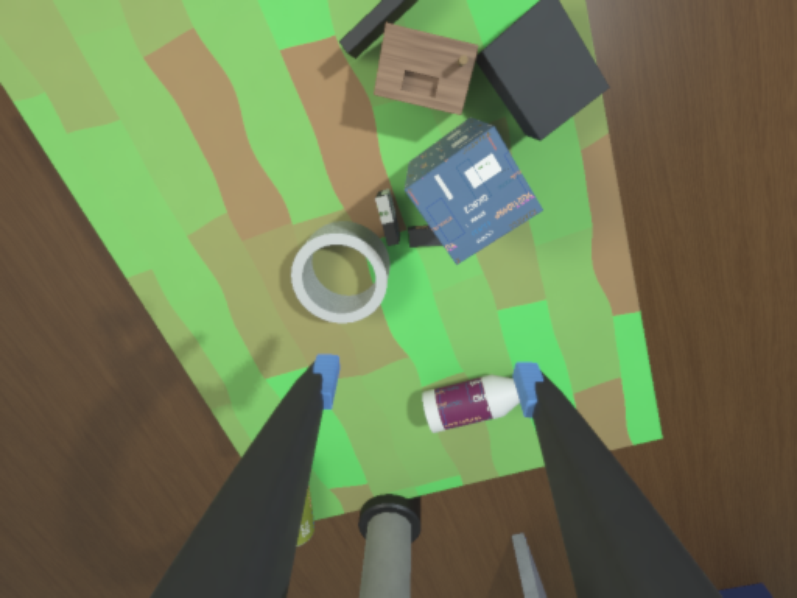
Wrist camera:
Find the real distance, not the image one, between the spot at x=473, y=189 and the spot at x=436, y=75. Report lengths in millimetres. 113mm.
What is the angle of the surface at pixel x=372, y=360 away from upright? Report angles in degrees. 90 degrees.
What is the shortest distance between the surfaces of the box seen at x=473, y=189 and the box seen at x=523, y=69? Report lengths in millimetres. 32mm.
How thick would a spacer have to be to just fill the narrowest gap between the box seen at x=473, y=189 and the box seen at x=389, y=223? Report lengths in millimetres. 32mm.
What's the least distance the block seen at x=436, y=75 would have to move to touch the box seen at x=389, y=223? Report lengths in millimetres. 84mm.
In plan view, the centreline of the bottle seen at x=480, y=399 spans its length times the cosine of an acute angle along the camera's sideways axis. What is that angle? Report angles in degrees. 19 degrees.
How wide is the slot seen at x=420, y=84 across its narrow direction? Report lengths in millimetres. 15mm.
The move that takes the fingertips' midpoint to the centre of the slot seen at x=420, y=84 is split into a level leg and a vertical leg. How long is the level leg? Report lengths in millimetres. 96mm.
